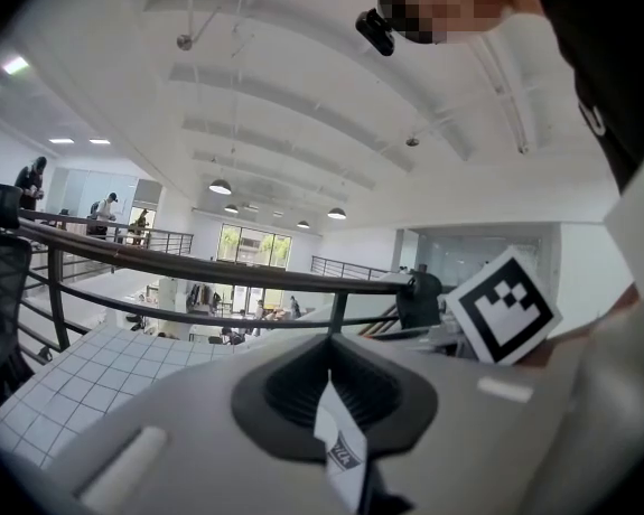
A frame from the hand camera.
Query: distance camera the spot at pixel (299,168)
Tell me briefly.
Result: Roughly 4.56 m from the viewpoint.
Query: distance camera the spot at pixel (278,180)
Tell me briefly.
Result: Approximately 5.03 m.
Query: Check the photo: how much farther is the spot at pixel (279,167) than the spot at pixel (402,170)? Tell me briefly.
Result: About 0.74 m further away.
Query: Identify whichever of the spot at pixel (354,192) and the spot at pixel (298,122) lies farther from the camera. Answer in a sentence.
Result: I think the spot at pixel (354,192).
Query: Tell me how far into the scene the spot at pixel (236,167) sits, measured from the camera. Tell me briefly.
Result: About 4.45 m.
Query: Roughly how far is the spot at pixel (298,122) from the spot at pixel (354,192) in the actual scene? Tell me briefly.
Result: 3.14 m or so.
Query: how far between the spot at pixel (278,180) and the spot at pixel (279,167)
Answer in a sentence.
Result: My estimate is 0.48 m.
